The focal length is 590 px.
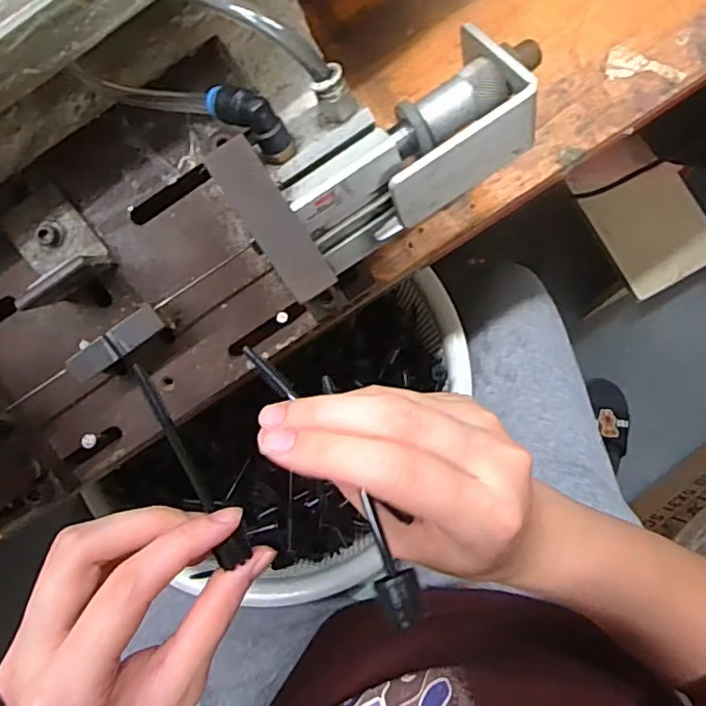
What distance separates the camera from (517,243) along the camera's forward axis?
1.013 metres

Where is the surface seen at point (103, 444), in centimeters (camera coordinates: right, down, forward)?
(-13.5, 5.0, 31.7)

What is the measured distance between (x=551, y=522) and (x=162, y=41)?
30.3 cm

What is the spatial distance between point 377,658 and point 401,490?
0.853ft

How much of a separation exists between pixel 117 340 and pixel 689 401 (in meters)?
1.030

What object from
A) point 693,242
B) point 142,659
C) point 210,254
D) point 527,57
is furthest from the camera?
point 693,242

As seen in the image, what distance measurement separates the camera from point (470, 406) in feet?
0.734

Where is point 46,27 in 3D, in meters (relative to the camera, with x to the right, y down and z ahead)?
(-0.112, -0.119, 0.214)

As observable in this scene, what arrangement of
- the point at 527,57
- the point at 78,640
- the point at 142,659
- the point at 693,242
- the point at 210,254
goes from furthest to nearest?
the point at 693,242 > the point at 210,254 > the point at 527,57 > the point at 142,659 > the point at 78,640

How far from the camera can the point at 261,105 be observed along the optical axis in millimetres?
232

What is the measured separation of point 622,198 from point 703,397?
0.406 metres

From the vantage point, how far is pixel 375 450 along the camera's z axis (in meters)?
0.185

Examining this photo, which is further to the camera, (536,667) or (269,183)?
(536,667)

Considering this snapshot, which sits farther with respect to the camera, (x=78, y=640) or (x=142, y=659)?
(x=142, y=659)

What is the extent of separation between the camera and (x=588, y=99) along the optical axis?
33.7 cm

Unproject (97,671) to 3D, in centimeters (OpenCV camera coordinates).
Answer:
(-8.4, 10.4, 19.3)

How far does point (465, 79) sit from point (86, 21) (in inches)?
6.24

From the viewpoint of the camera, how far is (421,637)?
38.1 cm

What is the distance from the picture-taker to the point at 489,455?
0.199m

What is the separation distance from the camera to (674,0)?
1.106 ft

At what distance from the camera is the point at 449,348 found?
1.675ft

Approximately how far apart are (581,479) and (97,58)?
423mm

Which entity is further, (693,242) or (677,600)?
(693,242)
